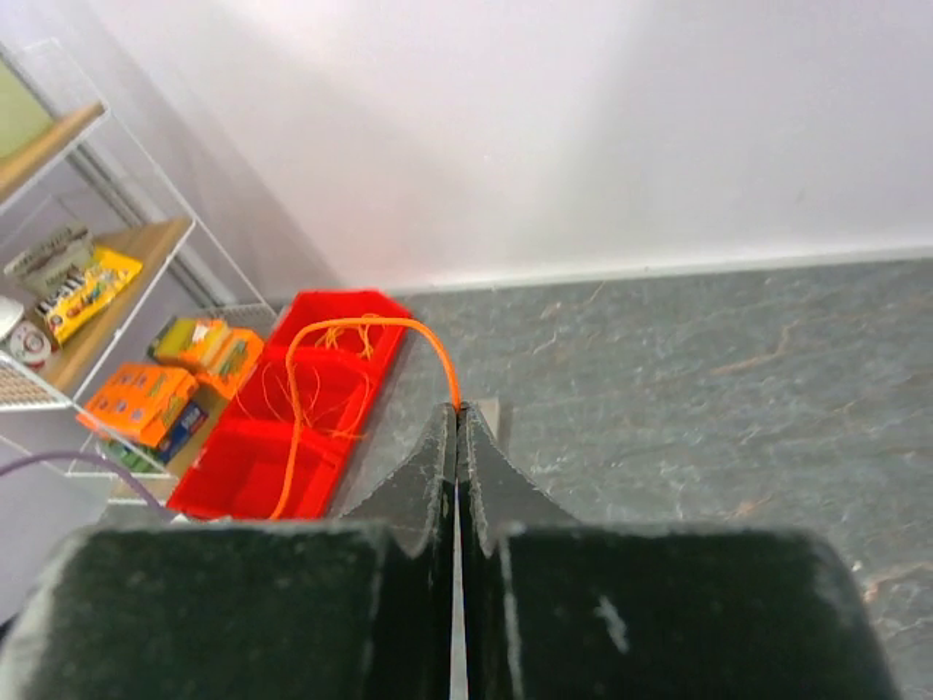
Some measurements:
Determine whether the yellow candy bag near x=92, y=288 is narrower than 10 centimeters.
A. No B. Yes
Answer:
B.
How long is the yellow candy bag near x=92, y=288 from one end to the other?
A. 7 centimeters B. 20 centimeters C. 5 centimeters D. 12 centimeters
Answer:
D.
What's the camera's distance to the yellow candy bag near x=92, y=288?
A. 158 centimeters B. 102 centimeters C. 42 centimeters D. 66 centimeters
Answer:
D.
